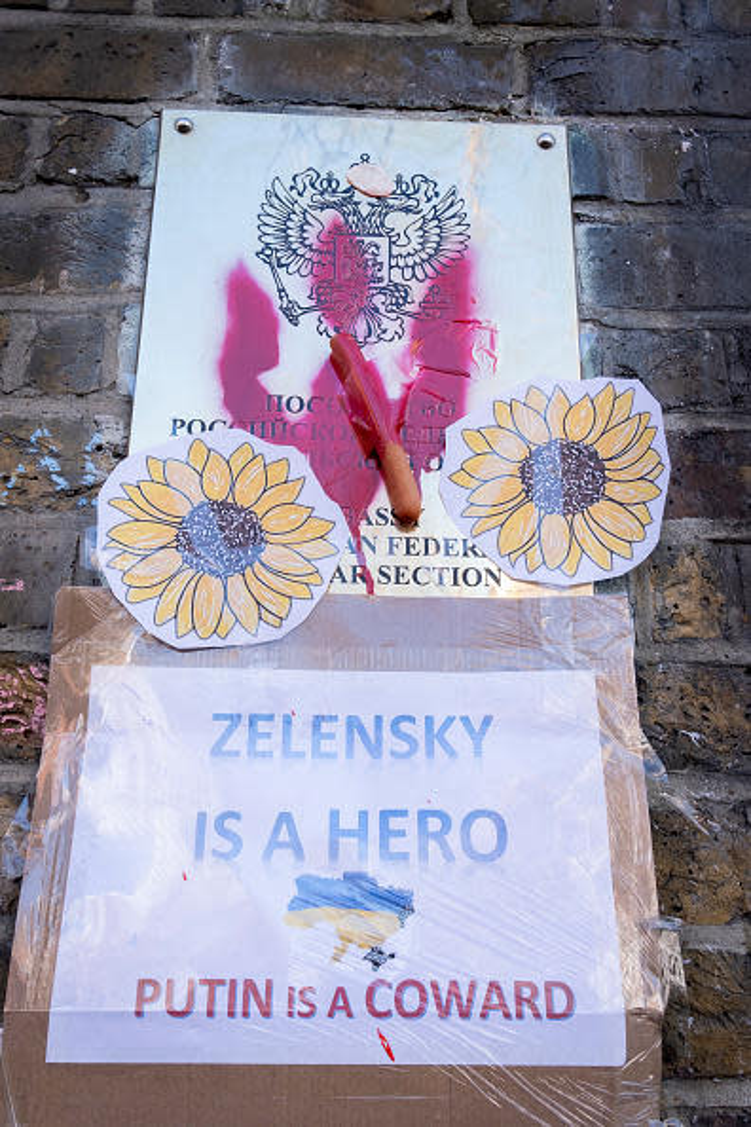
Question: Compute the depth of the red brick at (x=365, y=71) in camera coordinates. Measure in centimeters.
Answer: 115.3 centimeters.

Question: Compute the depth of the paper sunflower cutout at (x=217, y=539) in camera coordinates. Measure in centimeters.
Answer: 103.0 centimeters.

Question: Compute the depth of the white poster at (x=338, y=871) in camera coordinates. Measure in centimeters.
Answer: 96.1 centimeters.

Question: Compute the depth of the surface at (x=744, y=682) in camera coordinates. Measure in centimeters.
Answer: 103.0 centimeters.

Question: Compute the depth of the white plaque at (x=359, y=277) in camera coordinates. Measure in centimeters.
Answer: 110.0 centimeters.

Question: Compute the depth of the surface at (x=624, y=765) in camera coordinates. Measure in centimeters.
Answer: 99.1 centimeters.

